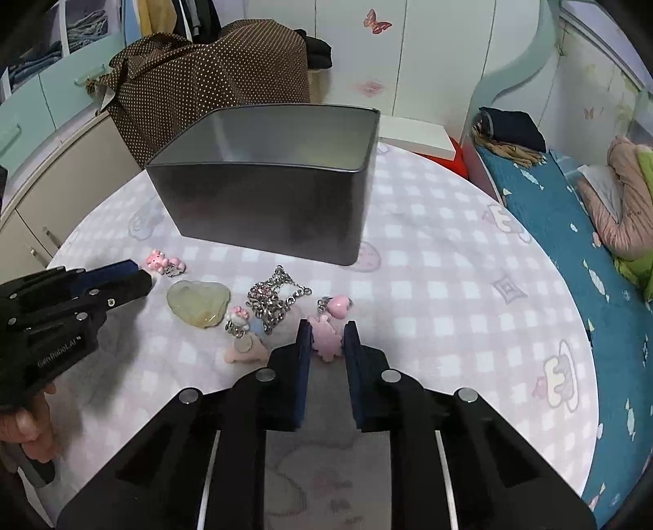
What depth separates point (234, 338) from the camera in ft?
0.423

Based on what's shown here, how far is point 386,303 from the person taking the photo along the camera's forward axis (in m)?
0.140

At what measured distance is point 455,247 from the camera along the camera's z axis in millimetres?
163

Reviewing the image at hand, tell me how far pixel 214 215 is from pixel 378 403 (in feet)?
0.451

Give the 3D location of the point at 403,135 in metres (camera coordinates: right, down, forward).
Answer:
(0.320, -0.544, 0.917)

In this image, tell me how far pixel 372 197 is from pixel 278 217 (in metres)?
0.092

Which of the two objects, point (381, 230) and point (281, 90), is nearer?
point (381, 230)

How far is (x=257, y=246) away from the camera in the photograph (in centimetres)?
16.3

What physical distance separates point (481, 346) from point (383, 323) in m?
0.062

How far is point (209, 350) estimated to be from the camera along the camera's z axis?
12.5 centimetres

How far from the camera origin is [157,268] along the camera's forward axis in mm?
154

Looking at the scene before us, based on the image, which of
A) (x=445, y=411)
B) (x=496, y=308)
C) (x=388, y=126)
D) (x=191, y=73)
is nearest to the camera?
(x=445, y=411)

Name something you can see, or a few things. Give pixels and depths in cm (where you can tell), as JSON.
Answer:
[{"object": "flat pink charm", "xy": [325, 343], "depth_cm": 12.6}, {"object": "small cat charm", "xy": [238, 317], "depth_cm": 13.3}, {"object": "blue sheet", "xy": [571, 228]}, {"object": "pink heart charm", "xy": [341, 305], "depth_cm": 13.6}, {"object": "silver chain", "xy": [274, 300]}]

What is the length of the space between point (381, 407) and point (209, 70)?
628mm

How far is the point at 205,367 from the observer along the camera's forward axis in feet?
0.387

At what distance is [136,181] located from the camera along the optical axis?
236 mm

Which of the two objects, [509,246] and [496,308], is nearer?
[496,308]

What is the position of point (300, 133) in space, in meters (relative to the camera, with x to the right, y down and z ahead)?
(-0.020, -0.105, 0.181)
